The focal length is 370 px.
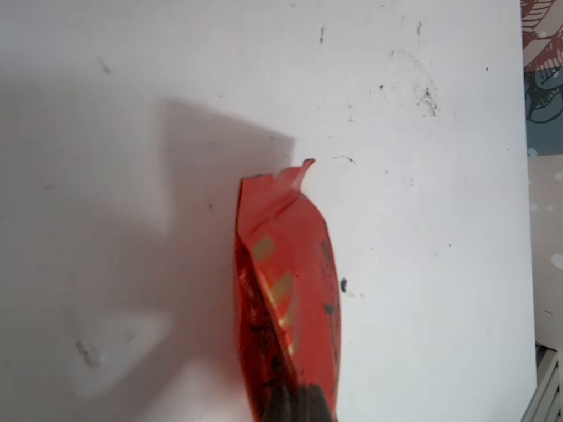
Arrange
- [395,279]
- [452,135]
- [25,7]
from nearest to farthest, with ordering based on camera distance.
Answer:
[25,7], [395,279], [452,135]

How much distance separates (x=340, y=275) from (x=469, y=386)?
0.174 m

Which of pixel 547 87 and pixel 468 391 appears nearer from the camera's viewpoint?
pixel 468 391

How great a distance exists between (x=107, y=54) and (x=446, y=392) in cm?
25.1

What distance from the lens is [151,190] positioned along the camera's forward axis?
0.334ft

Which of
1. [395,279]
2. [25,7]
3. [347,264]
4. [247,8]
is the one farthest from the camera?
[395,279]

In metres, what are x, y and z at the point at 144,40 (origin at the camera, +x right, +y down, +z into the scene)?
(-0.036, -0.042, 0.098)

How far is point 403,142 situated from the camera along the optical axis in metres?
0.189

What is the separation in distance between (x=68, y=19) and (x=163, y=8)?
24 millimetres

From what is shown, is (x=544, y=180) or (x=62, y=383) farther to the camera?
(x=544, y=180)

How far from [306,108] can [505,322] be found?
277 mm

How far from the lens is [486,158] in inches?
10.65

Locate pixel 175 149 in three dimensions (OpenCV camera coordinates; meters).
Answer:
(-0.030, -0.016, 0.106)

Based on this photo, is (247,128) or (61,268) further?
(247,128)

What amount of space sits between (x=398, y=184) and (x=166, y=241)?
125 mm

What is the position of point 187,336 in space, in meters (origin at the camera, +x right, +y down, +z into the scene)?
(-0.027, 0.034, 0.113)

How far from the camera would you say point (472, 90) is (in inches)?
9.79

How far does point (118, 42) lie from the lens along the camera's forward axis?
9.4 cm

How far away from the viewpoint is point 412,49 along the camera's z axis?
0.193m

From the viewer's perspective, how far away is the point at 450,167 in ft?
0.751

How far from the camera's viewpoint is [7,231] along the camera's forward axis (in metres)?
0.082

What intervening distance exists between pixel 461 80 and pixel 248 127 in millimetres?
181

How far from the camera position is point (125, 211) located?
0.098 meters
